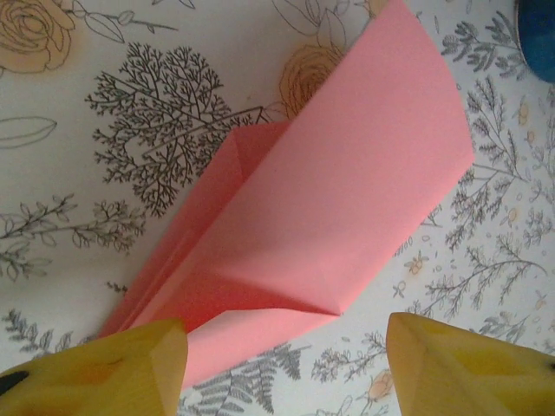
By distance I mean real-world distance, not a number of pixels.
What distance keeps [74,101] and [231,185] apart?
5.8 centimetres

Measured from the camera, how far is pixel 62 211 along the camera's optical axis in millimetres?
109

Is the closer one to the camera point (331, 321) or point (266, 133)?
point (266, 133)

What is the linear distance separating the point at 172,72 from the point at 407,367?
0.383 feet

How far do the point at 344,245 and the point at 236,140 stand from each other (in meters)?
0.064

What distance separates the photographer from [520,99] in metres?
0.218

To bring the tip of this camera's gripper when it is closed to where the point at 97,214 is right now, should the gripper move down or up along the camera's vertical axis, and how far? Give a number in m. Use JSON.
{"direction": "up", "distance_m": 0.032}

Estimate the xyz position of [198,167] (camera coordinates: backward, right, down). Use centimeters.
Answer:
(-12.7, -3.1, -1.5)

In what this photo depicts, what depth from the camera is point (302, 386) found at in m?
0.163

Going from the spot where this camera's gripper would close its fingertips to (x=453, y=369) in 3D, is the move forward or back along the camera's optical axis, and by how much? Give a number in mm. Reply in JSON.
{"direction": "back", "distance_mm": 32}

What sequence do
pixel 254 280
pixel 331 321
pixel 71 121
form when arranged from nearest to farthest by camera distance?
pixel 71 121 → pixel 254 280 → pixel 331 321

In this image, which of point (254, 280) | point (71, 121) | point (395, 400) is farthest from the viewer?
point (395, 400)

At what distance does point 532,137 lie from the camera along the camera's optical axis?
0.230 metres

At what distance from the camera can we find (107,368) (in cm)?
7.2

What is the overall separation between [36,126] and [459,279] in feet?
0.746

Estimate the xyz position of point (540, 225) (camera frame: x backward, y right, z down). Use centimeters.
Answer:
(-25.0, 19.5, 1.3)

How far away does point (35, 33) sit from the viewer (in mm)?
100

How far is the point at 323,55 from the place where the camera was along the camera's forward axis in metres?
0.146

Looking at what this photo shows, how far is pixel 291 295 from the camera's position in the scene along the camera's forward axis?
0.142 meters

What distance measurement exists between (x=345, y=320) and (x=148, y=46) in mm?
148

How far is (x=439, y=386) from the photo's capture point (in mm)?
64

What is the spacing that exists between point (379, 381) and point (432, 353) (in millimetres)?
141

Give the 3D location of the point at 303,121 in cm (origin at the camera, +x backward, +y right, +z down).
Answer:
(-11.8, 0.8, -3.0)

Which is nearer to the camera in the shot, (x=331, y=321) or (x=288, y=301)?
(x=288, y=301)

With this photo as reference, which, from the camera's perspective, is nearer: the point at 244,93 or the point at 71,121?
the point at 71,121

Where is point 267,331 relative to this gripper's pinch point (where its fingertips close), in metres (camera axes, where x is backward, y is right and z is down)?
(-0.049, -0.007, 0.018)

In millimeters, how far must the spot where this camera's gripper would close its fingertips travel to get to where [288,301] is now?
48
